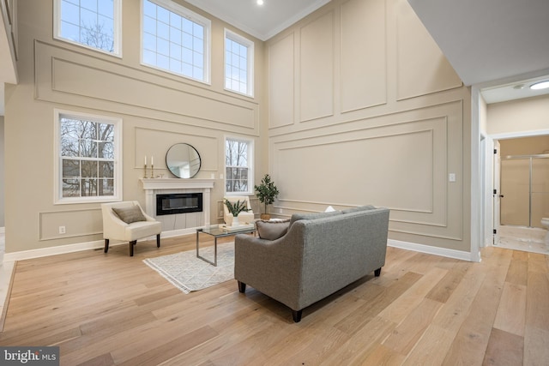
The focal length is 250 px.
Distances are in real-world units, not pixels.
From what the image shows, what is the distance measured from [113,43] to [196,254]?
402 centimetres

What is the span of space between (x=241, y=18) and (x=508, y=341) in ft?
23.1

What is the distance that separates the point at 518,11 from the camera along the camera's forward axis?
6.89 feet

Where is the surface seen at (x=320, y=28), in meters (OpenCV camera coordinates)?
(1.01, -3.39, 5.56)

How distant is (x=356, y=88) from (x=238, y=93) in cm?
287

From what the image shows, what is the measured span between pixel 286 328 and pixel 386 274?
173 centimetres

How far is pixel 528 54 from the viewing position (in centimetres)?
281

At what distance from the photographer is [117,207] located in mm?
4133

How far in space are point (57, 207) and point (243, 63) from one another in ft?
16.8

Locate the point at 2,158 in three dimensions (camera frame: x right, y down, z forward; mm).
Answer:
(-5912, -540, 5500)

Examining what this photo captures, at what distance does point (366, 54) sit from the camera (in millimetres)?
4785

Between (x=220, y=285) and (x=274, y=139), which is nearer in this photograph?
(x=220, y=285)

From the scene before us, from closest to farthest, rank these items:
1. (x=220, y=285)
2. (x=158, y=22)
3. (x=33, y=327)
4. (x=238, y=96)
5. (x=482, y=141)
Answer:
(x=33, y=327) < (x=220, y=285) < (x=482, y=141) < (x=158, y=22) < (x=238, y=96)

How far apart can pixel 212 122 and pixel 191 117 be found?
50 cm

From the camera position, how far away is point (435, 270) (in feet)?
10.7

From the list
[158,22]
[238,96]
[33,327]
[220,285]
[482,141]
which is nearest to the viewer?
[33,327]

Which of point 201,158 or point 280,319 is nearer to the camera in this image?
point 280,319

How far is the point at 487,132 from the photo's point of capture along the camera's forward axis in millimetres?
4438

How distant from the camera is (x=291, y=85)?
20.3ft

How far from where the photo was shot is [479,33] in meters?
2.42

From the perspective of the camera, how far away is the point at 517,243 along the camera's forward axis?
14.5 feet

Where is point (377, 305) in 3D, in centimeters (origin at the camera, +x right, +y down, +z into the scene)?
(95, 113, 234)

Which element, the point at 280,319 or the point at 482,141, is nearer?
the point at 280,319
